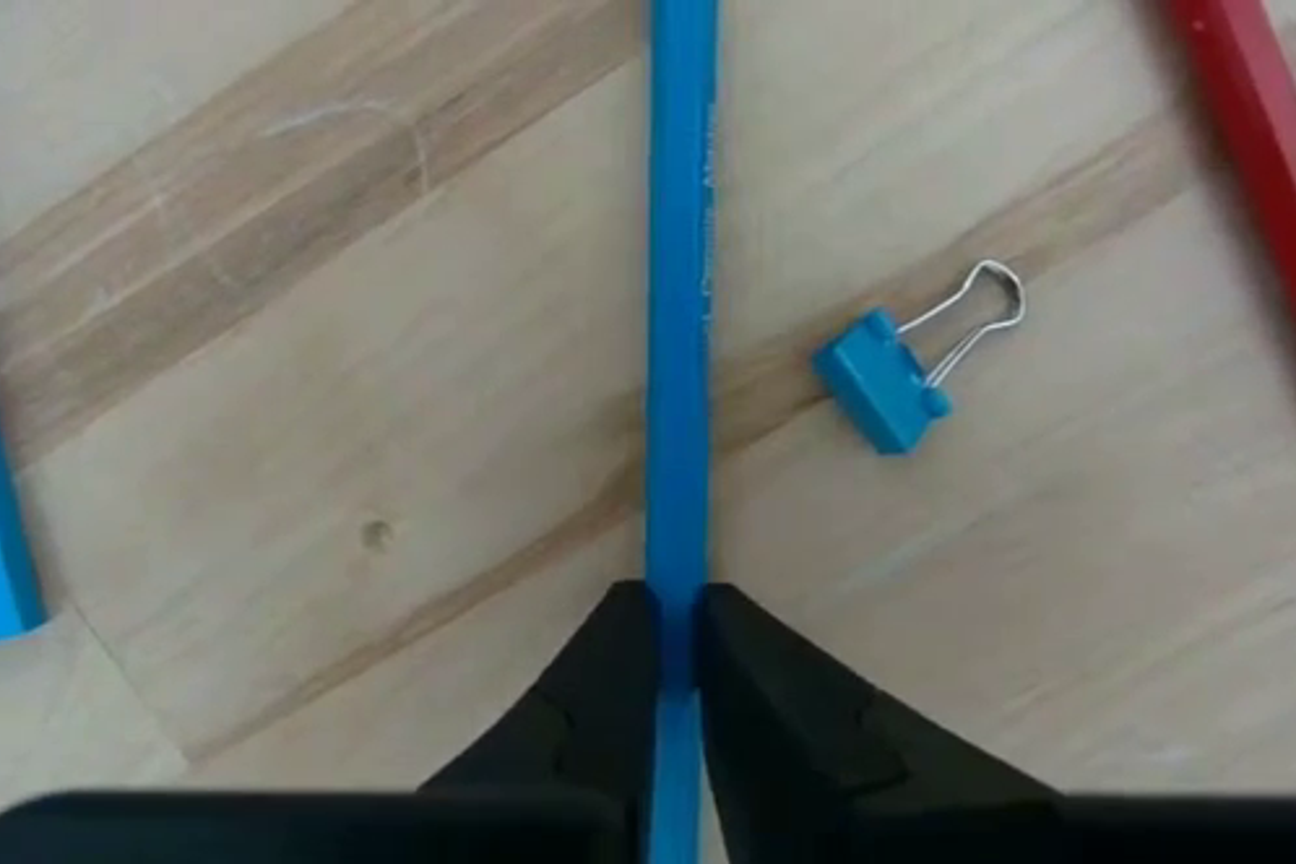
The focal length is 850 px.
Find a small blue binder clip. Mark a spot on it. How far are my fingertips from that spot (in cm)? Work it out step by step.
Where the fingertips would meet: pixel (669, 616), depth ~ 10.9 cm
Small blue binder clip: pixel (891, 399), depth ~ 9.6 cm
Ahead = object depth - fingertip depth = 9.6 - 10.9 = -1.3 cm
Right of the fingertips ~ 2.4 cm
Down from the fingertips ~ -2.7 cm
Straight-line distance = sqrt(ahead**2 + right**2 + down**2) = sqrt((-1.3)**2 + 2.4**2 + (-2.7)**2) = 3.8 cm
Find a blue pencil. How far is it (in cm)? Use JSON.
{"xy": [672, 451], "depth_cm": 10.1}
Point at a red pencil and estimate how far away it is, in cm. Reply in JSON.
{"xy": [1234, 100], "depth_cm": 9.0}
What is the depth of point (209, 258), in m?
0.103
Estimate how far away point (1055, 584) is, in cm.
10.4
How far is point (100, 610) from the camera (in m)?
0.114
